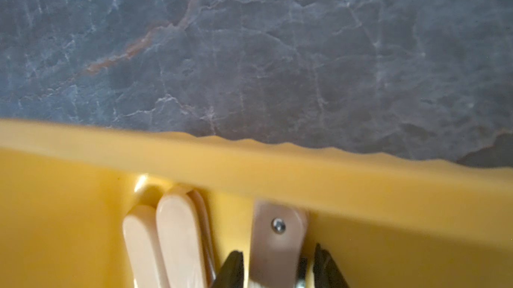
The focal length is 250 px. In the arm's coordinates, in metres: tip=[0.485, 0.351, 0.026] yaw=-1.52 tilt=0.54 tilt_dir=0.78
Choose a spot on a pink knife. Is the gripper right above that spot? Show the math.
Pink knife: at (273, 277)
Spot straight below the gripper: (276, 268)
Gap right in the image ≈ 0.002 m
Gap up in the image ≈ 0.001 m
Image right, in the arm's axes = (cos(yaw), sin(yaw)) = (cos(-1.52), sin(-1.52)) = (0.051, -0.999)
Image up, in the arm's axes = (-sin(yaw), cos(yaw)) = (0.999, 0.051)
Move = gap right × image right + gap up × image up = 0.002 × (0.051, -0.999) + 0.001 × (0.999, 0.051) = (0.001, -0.002) m
Target = tip + move = (0.485, 0.351) + (0.001, -0.002) = (0.486, 0.349) m
Length of the move = √(0.001² + (-0.002)²) = 0.002 m
Lined up (within 0.02 m)? 0.002 < 0.02, so yes
